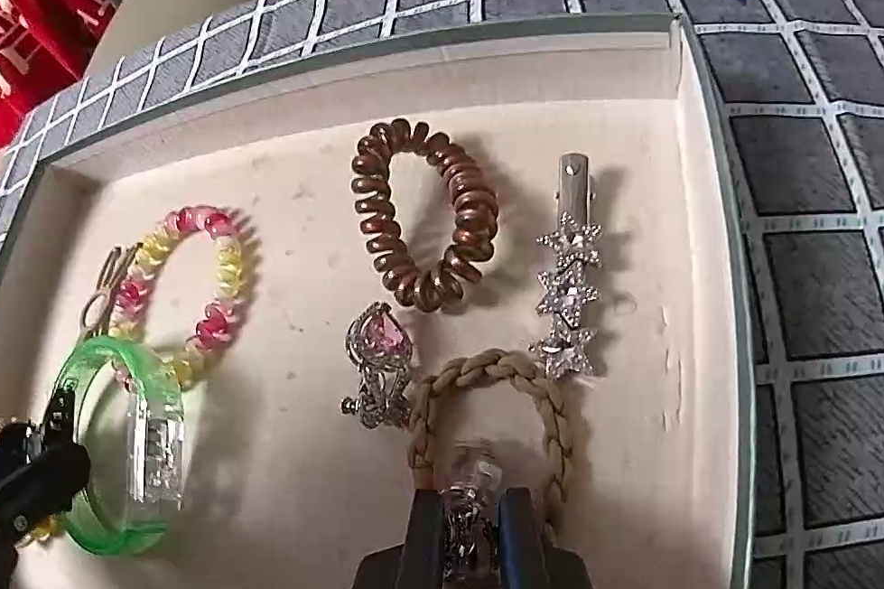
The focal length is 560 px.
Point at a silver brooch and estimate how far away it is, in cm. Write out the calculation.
Pixel: (377, 344)
Edge pixels: (374, 428), (380, 302)
Size in pixels = sqrt((380 - 374)^2 + (428 - 302)^2) = 126 px
Physical size ≈ 3.3 cm
Distance from the camera = focal length * physical size / size in pixels = 560 * 3.3 / 126 = 14.7 cm
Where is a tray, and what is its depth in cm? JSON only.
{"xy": [292, 491], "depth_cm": 14.9}
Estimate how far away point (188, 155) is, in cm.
20.5
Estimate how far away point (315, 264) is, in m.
0.169
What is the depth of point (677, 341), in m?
0.134
